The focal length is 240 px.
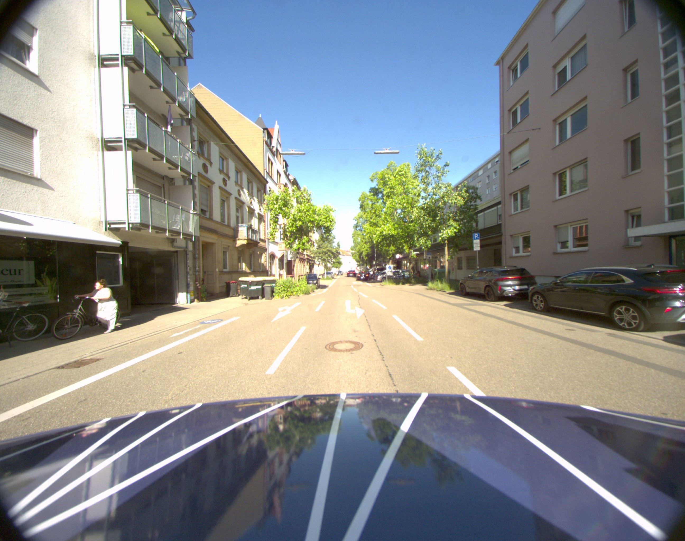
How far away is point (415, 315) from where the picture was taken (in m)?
8.78

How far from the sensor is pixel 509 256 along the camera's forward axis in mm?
16097

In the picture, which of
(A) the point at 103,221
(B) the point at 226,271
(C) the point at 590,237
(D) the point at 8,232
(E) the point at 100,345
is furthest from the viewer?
(B) the point at 226,271

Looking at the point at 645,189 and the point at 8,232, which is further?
the point at 645,189

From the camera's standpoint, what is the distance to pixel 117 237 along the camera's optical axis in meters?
8.70

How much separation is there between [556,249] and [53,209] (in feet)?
66.4

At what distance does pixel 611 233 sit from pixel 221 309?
1749 cm

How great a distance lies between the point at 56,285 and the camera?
6.87m

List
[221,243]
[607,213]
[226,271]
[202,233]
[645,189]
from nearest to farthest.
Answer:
[645,189], [607,213], [202,233], [221,243], [226,271]

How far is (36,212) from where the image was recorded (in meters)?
6.43

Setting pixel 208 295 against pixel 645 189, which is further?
pixel 208 295

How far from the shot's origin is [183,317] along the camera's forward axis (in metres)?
9.88

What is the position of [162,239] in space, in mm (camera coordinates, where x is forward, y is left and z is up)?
(10707, 8053, 1479)

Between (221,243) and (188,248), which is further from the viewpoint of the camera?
(221,243)

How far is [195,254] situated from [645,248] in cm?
1943

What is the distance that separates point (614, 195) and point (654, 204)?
144 centimetres

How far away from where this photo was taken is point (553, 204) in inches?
496

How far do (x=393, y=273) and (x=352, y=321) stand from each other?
18.2 metres

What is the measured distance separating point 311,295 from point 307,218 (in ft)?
18.3

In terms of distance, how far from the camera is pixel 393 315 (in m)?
8.90

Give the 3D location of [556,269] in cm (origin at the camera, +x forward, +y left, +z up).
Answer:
(1251, -1108, 20)

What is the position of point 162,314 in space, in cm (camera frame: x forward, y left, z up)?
(1024, 773, -175)

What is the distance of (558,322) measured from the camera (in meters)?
7.45
